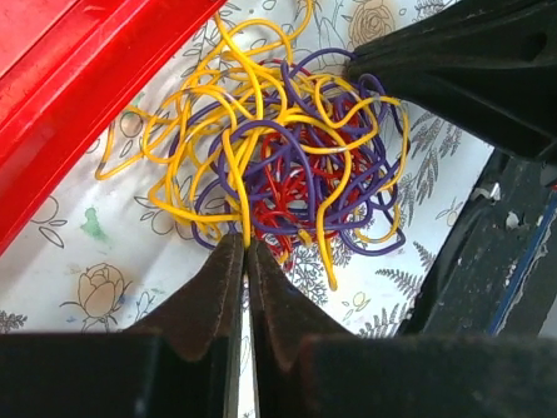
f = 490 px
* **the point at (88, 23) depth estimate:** 111 mm
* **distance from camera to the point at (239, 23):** 175 mm
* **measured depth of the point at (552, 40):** 132 mm
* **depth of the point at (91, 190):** 157 mm
